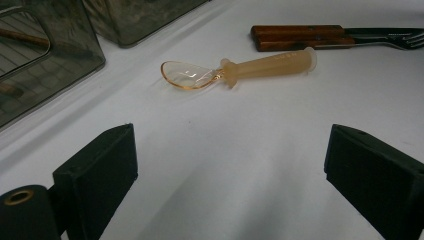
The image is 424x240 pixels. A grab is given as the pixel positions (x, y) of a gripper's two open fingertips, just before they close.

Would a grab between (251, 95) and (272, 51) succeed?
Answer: No

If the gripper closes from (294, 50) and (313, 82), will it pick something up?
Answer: Yes

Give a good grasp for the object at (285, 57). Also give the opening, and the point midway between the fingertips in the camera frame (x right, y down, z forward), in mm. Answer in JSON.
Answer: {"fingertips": [[258, 57], [270, 85]], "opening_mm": 38, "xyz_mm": [45, -43, 188]}

